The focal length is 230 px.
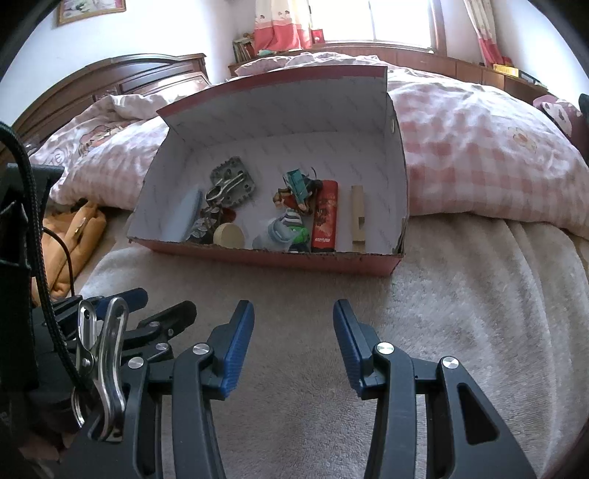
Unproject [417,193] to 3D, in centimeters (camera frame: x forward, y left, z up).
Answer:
(19.7, -12.2, 5.4)

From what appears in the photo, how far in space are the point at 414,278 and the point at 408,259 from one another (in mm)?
21

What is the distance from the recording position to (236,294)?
0.184 m

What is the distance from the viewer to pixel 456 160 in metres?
0.179

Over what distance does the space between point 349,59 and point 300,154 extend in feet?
1.236

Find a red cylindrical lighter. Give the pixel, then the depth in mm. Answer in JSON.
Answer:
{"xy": [324, 217], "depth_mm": 192}

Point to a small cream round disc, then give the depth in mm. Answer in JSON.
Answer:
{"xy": [229, 236], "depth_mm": 198}

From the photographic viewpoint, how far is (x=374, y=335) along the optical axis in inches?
3.42

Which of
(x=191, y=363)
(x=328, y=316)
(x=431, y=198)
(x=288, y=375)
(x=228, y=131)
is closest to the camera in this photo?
(x=191, y=363)

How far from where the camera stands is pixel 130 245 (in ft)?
0.883

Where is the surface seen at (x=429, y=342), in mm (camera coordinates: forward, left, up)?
(126, -93, -65)

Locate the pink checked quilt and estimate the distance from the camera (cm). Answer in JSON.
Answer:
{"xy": [479, 155], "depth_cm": 16.8}

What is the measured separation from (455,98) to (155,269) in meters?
0.458

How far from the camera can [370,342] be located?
0.269 ft

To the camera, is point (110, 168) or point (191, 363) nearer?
point (191, 363)

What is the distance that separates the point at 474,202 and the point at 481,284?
87mm

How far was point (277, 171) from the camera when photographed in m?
0.235

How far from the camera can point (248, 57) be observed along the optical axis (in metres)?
1.779

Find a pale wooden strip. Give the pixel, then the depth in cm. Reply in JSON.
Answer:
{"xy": [357, 217], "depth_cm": 18.8}

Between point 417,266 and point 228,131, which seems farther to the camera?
point 228,131

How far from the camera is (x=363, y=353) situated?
74 millimetres
